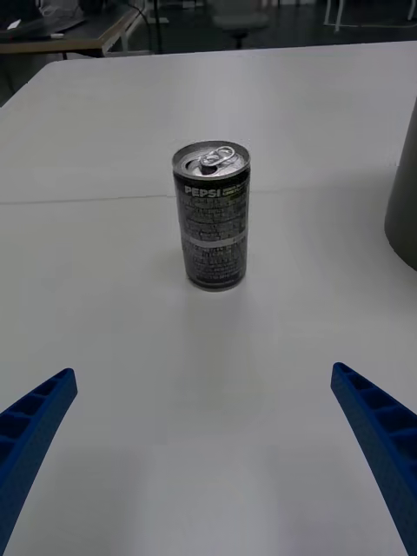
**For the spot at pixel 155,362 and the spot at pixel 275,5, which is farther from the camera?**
The spot at pixel 275,5.

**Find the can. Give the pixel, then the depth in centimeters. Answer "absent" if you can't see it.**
211,216, 23.1 centimetres

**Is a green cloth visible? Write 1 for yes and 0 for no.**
0

